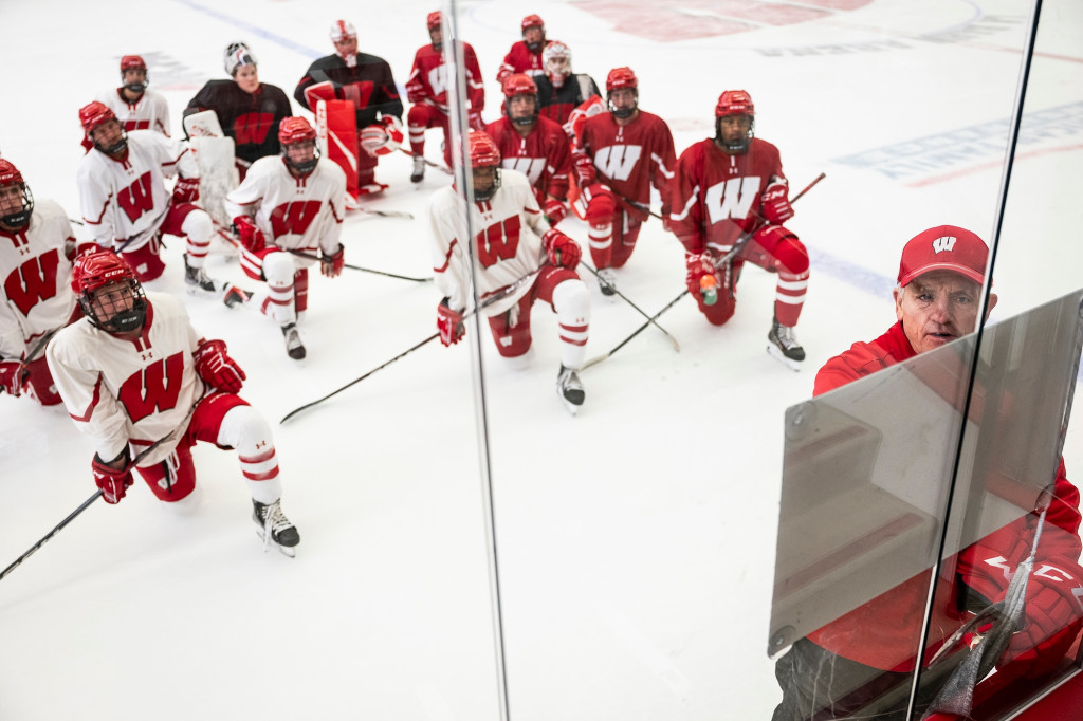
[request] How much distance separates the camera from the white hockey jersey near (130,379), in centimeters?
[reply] Approx. 464.6 cm
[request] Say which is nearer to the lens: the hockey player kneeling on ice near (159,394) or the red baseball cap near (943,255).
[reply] The red baseball cap
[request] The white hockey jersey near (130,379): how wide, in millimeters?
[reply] Approx. 530 mm
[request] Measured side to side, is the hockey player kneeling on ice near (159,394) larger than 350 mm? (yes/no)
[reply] Yes
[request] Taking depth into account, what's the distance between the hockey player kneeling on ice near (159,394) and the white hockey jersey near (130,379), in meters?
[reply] Approx. 0.124 m
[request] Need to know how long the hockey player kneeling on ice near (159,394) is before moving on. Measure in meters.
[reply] Approx. 1.227 m
